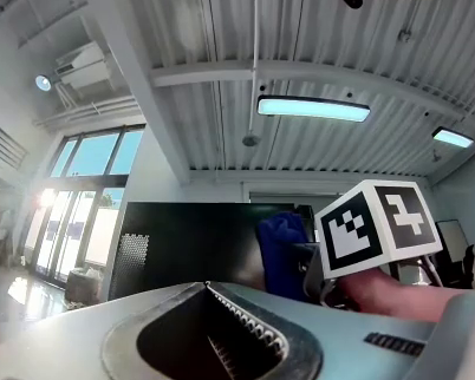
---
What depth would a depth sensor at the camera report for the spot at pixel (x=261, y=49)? 147 cm
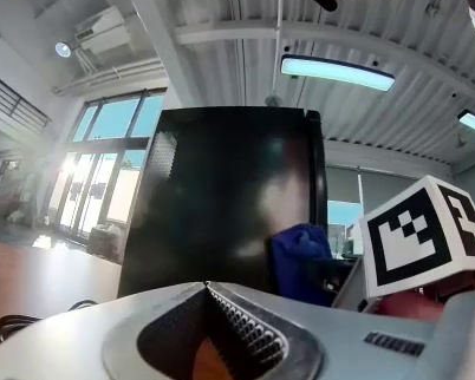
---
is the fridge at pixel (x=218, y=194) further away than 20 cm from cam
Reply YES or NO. YES
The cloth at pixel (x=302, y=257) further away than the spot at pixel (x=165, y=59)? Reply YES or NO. NO
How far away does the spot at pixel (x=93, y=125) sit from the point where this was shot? 430 cm
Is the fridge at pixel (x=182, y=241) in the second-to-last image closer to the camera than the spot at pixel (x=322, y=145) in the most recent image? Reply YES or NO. YES
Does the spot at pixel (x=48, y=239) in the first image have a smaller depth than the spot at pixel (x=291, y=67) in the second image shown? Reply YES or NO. NO
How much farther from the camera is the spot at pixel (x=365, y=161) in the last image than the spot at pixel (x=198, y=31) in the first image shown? 188 cm
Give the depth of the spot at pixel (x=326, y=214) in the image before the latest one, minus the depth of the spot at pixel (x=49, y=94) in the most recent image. -350 cm
